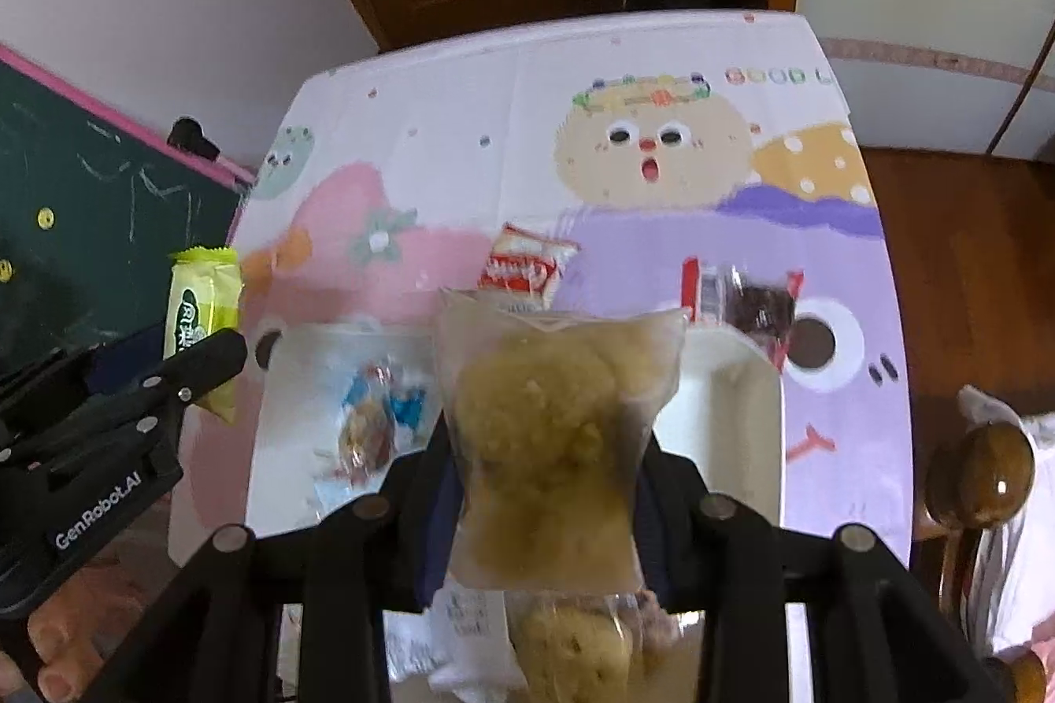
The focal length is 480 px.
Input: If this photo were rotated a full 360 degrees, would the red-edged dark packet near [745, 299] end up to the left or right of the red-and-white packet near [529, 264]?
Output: Right
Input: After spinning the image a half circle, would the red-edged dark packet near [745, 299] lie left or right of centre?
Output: Left
